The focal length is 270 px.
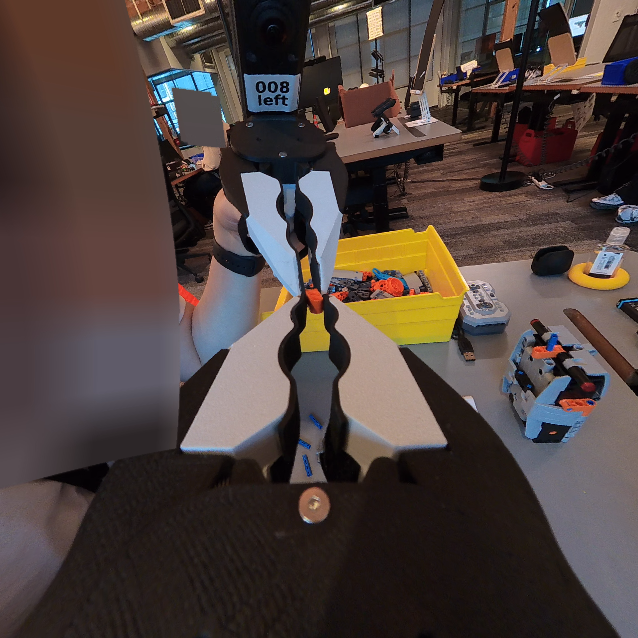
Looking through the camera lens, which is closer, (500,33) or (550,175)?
(550,175)

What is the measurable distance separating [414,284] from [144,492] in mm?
493

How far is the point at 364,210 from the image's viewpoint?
214.2 cm

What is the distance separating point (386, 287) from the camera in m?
0.491

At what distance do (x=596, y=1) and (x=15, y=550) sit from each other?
8.412 m

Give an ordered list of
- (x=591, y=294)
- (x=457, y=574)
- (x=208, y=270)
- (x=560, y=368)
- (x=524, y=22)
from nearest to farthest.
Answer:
(x=457, y=574) < (x=560, y=368) < (x=591, y=294) < (x=208, y=270) < (x=524, y=22)

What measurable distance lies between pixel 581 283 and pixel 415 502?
564 millimetres

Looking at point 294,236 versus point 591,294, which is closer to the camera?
point 294,236

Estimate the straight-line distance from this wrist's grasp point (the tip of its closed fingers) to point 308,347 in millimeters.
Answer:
291

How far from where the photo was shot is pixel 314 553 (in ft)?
0.145

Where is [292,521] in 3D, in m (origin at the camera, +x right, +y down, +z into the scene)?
(-0.005, 0.036, 0.048)

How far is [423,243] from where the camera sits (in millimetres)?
505

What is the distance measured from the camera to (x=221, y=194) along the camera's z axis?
0.810 ft

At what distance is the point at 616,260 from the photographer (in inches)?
15.87

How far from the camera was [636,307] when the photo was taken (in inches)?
14.57

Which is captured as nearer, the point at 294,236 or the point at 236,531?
the point at 236,531

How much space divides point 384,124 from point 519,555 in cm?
186.3

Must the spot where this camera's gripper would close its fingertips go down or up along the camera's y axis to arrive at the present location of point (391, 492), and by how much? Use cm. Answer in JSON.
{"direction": "down", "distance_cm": 4.7}

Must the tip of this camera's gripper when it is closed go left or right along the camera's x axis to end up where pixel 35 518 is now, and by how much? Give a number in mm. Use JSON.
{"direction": "left", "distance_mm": 248}

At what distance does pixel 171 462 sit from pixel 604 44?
8.368 metres

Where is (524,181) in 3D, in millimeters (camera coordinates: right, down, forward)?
(2007, -1345, 2614)

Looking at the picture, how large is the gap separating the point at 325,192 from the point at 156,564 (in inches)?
7.66

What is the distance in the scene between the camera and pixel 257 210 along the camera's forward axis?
0.171m

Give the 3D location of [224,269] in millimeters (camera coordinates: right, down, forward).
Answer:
(-114, -59, 324)

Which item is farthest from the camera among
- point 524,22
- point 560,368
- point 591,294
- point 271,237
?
point 524,22

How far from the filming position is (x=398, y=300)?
1.153 ft

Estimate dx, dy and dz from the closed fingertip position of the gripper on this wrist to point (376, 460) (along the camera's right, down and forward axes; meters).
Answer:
(0.015, 0.045, -0.093)
